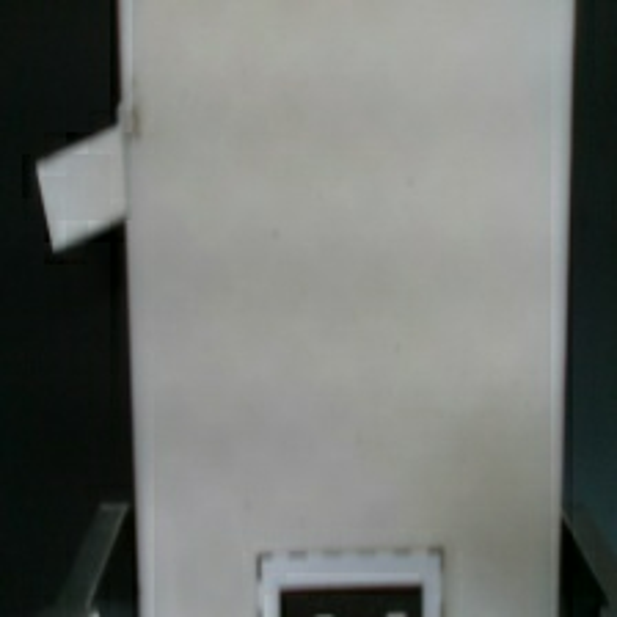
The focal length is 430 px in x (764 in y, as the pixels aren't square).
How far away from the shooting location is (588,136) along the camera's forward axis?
225 mm

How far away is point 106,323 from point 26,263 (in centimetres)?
4.2

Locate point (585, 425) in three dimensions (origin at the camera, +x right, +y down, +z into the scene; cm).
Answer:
(14.8, 3.7, 23.8)

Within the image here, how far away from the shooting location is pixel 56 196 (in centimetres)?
18.8

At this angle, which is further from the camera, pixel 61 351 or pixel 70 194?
pixel 61 351

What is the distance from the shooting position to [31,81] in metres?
0.211

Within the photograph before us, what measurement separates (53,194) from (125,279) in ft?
0.140

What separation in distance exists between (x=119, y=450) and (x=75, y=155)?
0.090 metres

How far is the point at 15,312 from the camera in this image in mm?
221

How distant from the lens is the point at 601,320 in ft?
0.766

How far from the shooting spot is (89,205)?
189 millimetres

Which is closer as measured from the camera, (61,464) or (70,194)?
(70,194)

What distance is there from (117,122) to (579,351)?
0.249m

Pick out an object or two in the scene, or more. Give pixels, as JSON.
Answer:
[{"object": "tag", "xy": [348, 588]}]

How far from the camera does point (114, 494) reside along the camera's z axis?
9.11 inches

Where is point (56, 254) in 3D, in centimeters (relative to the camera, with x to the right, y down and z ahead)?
(-12.9, -1.4, 21.9)

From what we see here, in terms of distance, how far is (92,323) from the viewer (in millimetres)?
223
